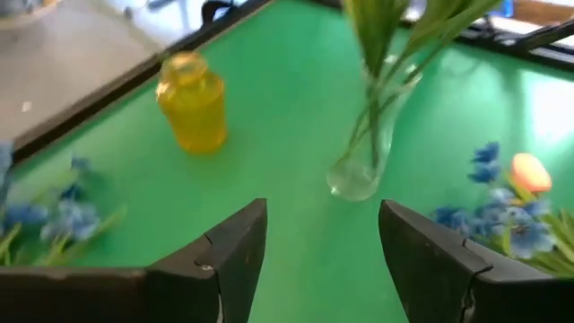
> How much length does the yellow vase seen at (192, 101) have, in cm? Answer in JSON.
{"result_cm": 11.6}
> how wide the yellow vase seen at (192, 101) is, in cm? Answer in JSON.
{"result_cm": 7.2}
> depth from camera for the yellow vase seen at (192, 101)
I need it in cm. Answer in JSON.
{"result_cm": 30.5}
